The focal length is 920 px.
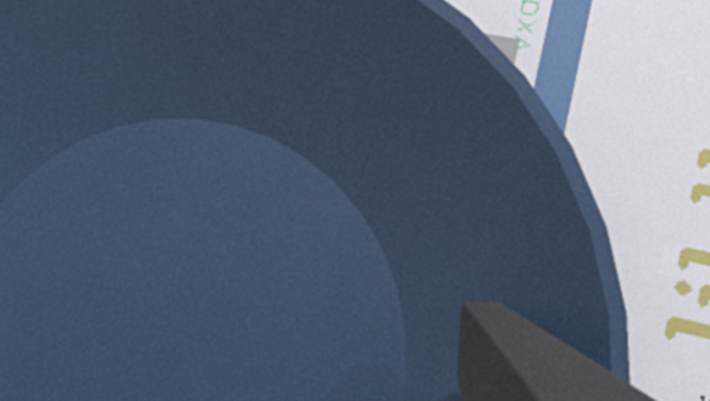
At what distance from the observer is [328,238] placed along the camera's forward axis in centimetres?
19.2

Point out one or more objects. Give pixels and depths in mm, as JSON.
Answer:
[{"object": "plate", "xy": [179, 237], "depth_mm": 194}]

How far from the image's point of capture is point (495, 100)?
176mm

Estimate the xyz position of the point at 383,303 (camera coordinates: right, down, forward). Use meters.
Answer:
(0.006, 0.021, 0.188)

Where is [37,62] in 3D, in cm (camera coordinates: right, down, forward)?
(-6.9, -3.0, 19.5)

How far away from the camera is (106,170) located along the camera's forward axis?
198 mm

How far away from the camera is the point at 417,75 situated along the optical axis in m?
0.182

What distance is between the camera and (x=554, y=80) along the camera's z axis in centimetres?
19.8

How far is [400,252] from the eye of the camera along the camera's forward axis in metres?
0.188

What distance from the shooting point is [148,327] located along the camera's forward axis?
0.191 m

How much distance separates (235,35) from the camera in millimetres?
192
